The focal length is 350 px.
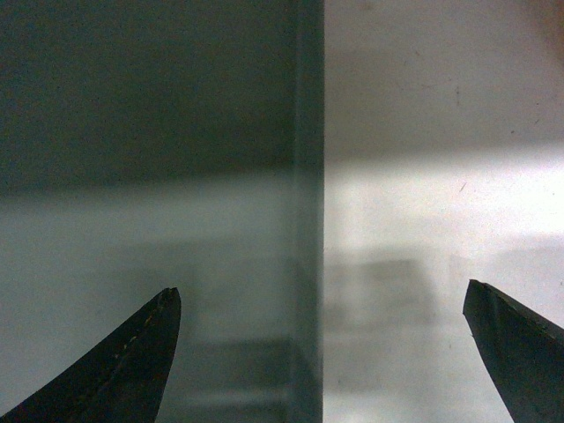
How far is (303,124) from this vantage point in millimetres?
130

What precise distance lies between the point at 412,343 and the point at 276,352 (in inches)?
1.68

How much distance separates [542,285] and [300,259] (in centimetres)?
7.8

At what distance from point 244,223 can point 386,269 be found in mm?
51

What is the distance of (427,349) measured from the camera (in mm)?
109

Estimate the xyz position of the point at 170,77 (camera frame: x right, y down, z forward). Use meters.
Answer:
(-0.047, -0.056, 0.139)

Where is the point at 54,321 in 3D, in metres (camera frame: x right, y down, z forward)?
(-0.076, 0.033, 0.114)

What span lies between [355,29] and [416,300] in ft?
0.357

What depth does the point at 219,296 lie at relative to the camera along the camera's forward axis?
0.114 meters

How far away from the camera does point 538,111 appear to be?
12.9 cm

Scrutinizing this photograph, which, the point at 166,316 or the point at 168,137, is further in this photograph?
the point at 168,137

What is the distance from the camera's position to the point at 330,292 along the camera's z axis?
116mm

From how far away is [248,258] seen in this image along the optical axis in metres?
0.120

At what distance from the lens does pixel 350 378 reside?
0.350 ft

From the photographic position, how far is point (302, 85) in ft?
0.439

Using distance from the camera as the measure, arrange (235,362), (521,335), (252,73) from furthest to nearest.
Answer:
(252,73), (235,362), (521,335)

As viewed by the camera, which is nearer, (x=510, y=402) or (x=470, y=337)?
(x=510, y=402)

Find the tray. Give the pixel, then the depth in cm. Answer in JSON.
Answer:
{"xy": [149, 131], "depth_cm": 13.1}
